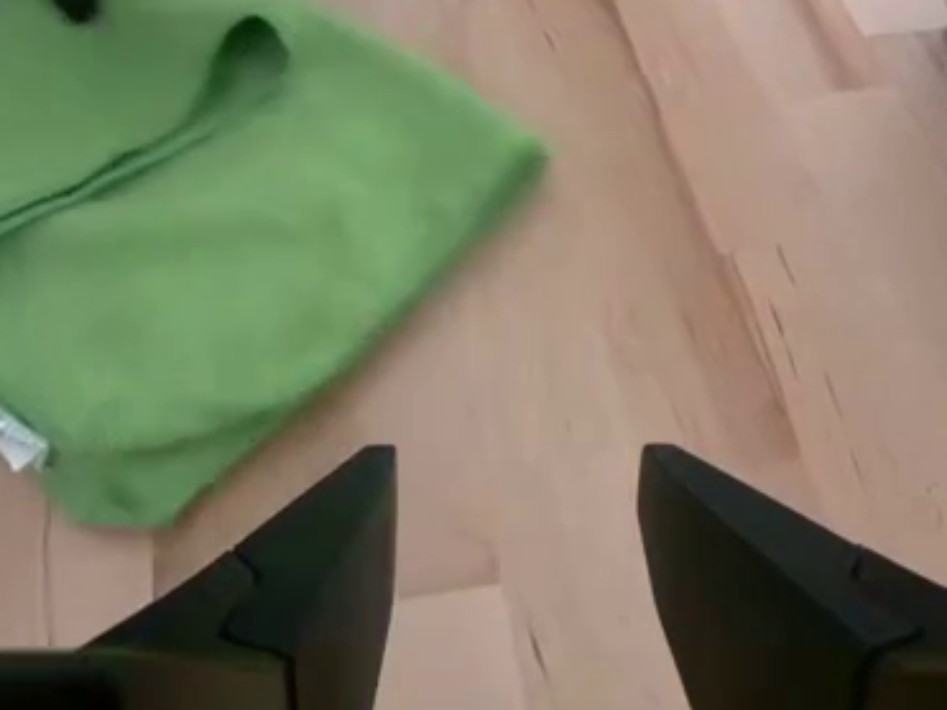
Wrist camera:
What would the camera-frame (x right, y down, z forward) coordinates of the small white label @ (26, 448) be, in millimeters, if you shifted the origin to the gripper's fingertips?
=> (-134, 14, 131)
